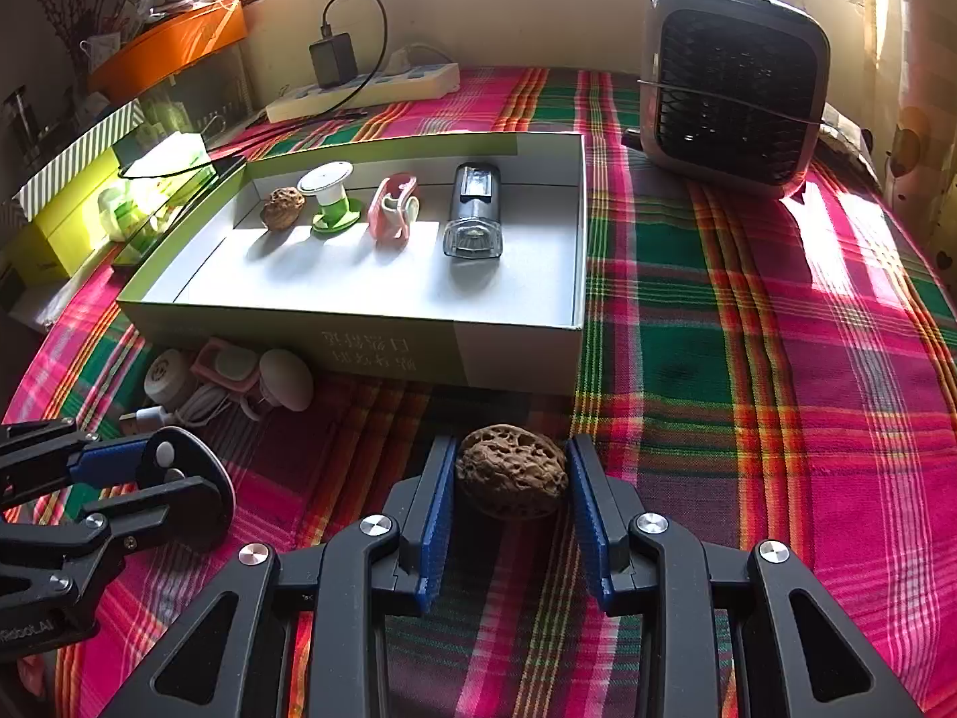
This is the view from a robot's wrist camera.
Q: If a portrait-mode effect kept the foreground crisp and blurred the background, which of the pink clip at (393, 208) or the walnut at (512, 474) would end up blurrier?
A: The pink clip
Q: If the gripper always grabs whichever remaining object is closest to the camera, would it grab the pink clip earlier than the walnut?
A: No
